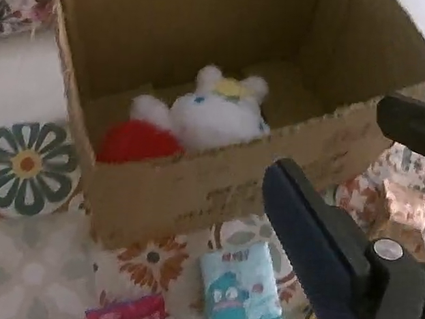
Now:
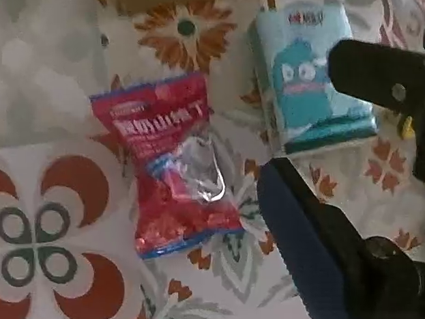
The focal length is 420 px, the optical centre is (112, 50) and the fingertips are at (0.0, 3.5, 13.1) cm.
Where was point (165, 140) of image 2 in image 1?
out of view
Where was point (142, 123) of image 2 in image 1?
out of view
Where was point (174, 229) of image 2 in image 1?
out of view
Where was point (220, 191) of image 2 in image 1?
out of view
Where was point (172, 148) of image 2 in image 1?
out of view
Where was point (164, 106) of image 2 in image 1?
[134, 316]
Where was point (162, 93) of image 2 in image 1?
[132, 307]
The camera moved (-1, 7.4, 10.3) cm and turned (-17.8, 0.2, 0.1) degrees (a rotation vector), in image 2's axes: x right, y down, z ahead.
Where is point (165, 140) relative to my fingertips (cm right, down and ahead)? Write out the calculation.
In image 1: out of view, so can't triangulate
Depth ≈ 17.6 cm
Right of the camera = (x - centre x) * depth / focal length = (165 - 112) * 17.6 / 420 = 2.2 cm
Down from the camera = (y - centre y) * depth / focal length = (140 - 50) * 17.6 / 420 = 3.8 cm
From the fingertips = (right, down, depth) - fingertips = (2.2, 3.8, 17.6) - (0.0, 3.5, 13.1) = (2.2, 0.3, 4.5) cm
Is that point where the fingertips would close? no
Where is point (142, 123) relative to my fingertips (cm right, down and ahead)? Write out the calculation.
In image 1: out of view, so can't triangulate
Depth ≈ 18.4 cm
Right of the camera = (x - centre x) * depth / focal length = (142 - 112) * 18.4 / 420 = 1.3 cm
Down from the camera = (y - centre y) * depth / focal length = (123 - 50) * 18.4 / 420 = 3.2 cm
From the fingertips = (right, down, depth) - fingertips = (1.3, 3.2, 18.4) - (0.0, 3.5, 13.1) = (1.3, -0.3, 5.3) cm
Is that point where the fingertips would close? no
